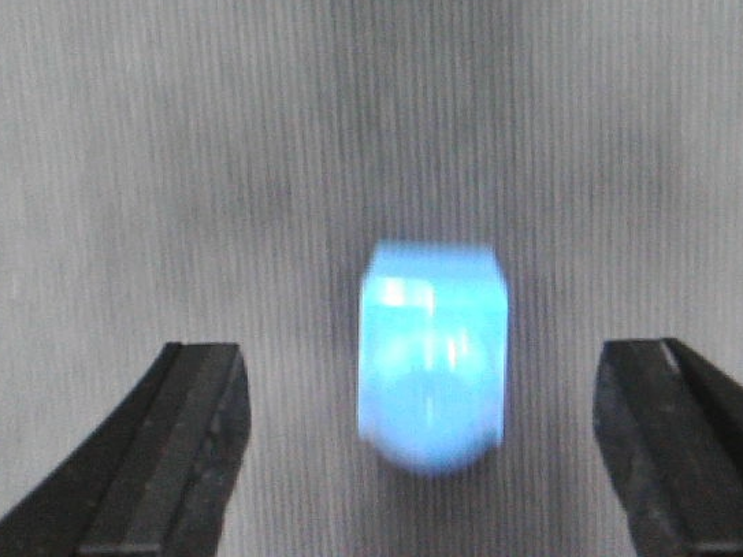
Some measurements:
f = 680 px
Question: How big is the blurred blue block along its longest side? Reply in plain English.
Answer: 55 mm end to end.

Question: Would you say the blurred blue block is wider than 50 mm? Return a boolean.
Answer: false

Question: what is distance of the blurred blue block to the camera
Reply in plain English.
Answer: It's roughly 138 mm from the lens.

